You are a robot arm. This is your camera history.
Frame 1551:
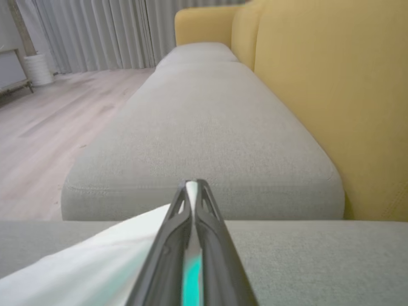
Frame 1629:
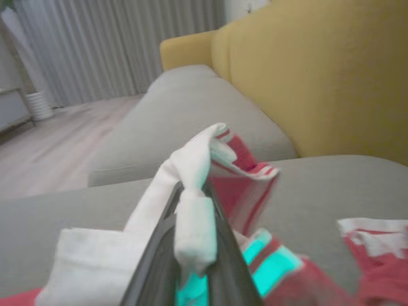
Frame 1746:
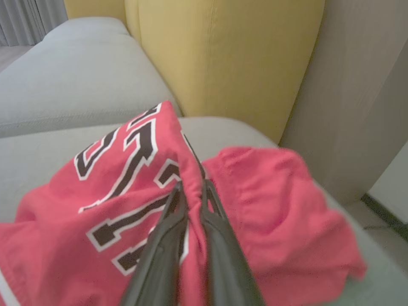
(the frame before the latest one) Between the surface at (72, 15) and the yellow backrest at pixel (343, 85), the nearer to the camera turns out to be the yellow backrest at pixel (343, 85).
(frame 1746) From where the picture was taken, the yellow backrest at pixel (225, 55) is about 0.49 meters away.
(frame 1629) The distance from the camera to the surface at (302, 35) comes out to 0.53 meters.
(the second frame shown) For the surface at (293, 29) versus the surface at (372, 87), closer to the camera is the surface at (372, 87).
